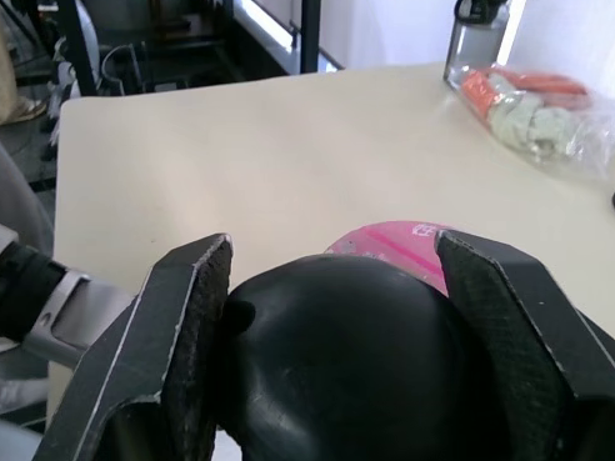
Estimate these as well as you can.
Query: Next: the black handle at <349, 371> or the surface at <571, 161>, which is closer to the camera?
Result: the black handle at <349, 371>
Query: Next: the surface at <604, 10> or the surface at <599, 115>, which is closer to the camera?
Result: the surface at <599, 115>
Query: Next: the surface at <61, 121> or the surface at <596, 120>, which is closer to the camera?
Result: the surface at <596, 120>
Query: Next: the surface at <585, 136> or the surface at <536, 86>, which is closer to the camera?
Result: the surface at <585, 136>
